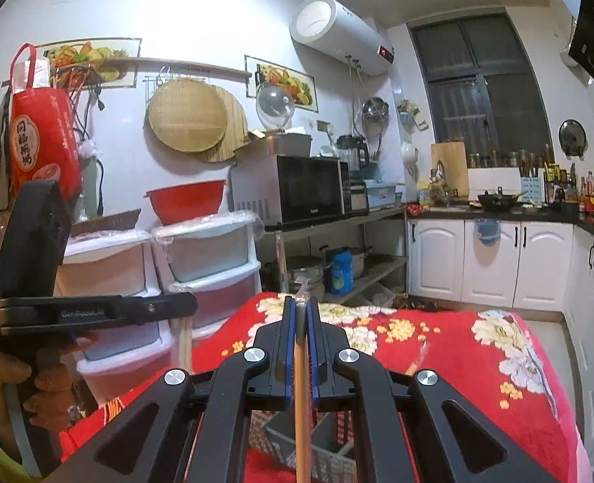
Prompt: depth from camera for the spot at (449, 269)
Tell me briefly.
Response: Somewhere near 153.9 cm.

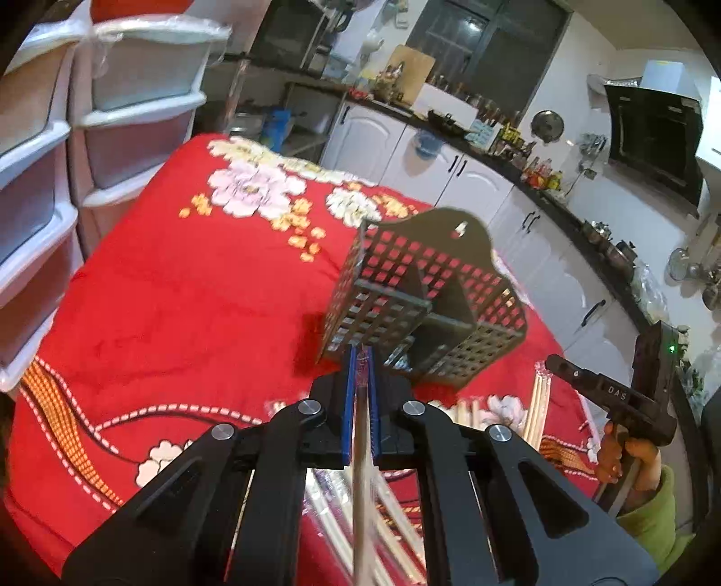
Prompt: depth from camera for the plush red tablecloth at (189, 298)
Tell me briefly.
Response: Somewhere near 23.9 cm.

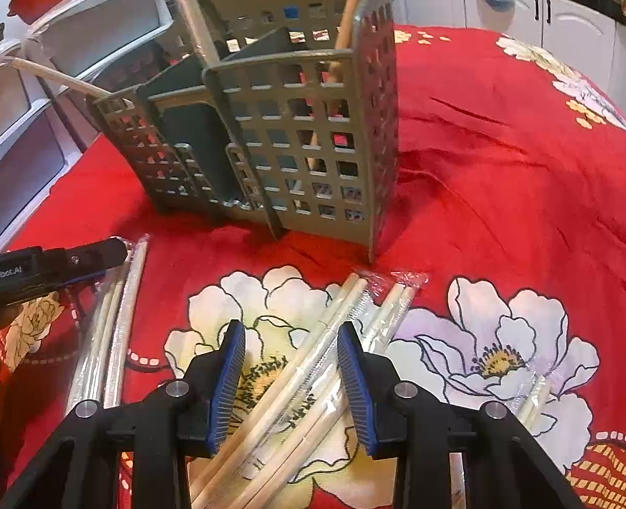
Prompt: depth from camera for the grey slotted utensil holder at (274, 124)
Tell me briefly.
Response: Somewhere near 11.8 cm.

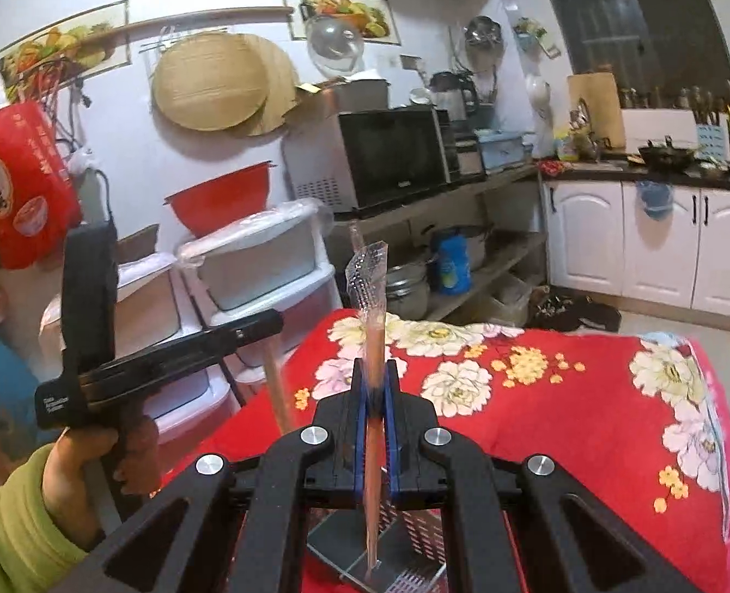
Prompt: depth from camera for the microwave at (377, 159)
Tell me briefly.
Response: Somewhere near 84.8 cm.

